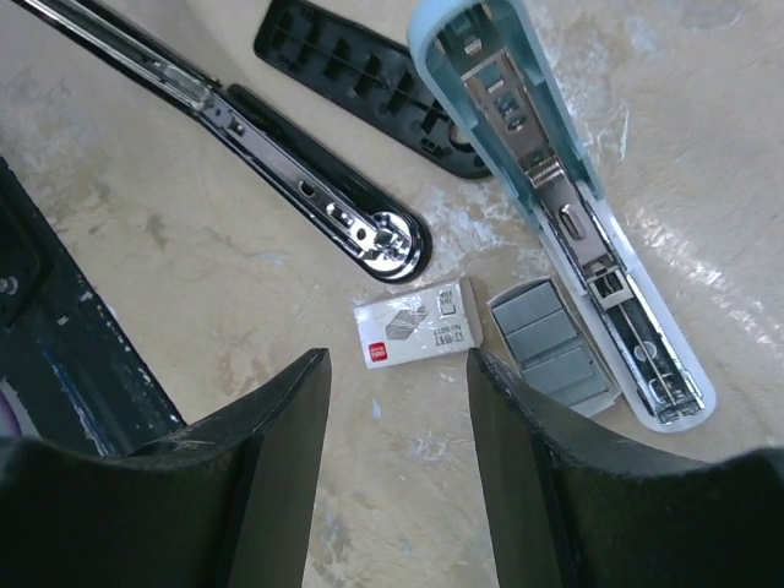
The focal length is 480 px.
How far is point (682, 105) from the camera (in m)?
0.188
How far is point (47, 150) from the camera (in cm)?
34.6
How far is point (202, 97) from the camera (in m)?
0.250
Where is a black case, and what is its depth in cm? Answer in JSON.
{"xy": [360, 70], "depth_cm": 23.7}
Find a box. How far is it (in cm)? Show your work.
Pixel: (425, 324)
Edge pixels: (360, 342), (477, 310)
Apparent size = sqrt((477 - 360)^2 + (342 - 310)^2) = 121 px
Actual size ≈ 5.7 cm
Distance = focal length * actual size / apparent size = 480 * 5.7 / 121 = 22.6 cm
